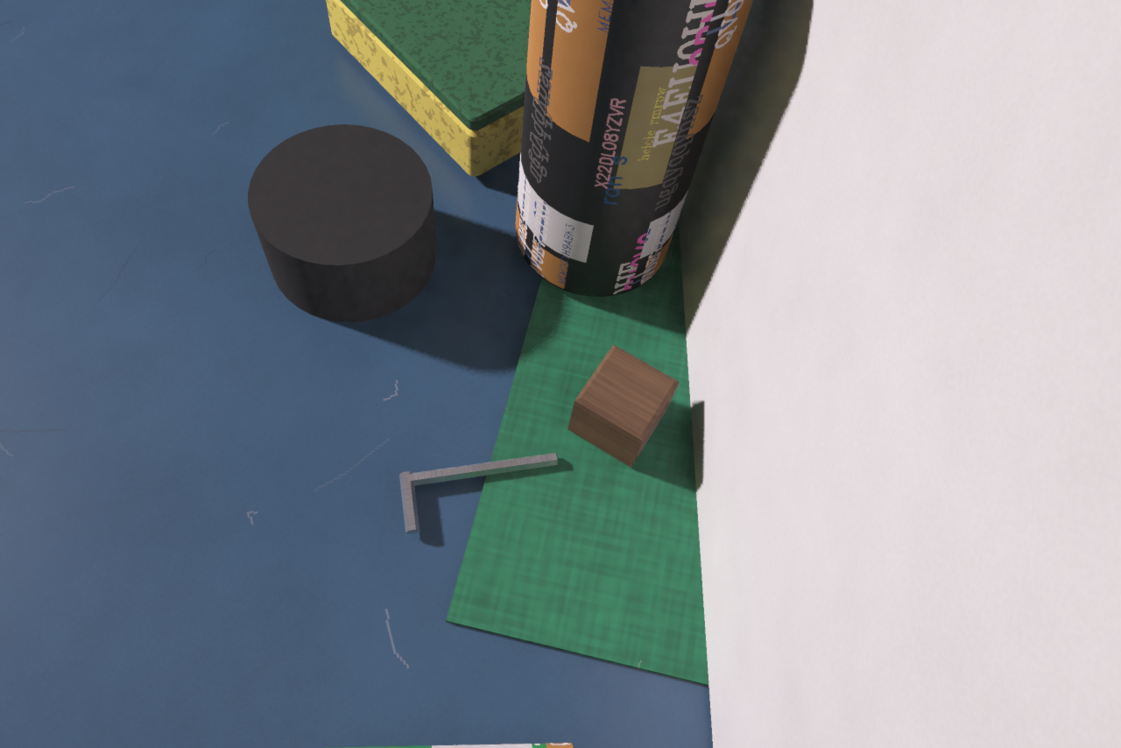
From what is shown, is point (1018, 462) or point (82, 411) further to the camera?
point (82, 411)

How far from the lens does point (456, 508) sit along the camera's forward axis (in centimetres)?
24.2

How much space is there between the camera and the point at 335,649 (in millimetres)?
221

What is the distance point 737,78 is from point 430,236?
104mm

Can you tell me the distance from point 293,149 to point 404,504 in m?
0.116

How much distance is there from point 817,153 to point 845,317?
39 millimetres

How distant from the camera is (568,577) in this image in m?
0.234

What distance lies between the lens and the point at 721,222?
23.8 centimetres

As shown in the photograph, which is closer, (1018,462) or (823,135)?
(1018,462)

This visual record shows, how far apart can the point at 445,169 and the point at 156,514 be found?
5.94 inches

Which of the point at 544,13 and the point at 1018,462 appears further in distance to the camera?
the point at 544,13

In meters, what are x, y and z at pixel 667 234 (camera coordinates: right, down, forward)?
(0.034, -0.044, 0.261)

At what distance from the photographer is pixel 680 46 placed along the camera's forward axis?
0.186 meters

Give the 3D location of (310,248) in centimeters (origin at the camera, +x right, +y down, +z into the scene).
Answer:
(-7.3, -3.7, 24.2)

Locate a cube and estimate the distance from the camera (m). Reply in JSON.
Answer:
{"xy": [622, 405], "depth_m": 0.235}

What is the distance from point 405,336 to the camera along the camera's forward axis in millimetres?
267

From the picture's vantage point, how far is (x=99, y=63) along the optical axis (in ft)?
1.017

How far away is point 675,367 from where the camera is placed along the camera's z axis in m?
0.269
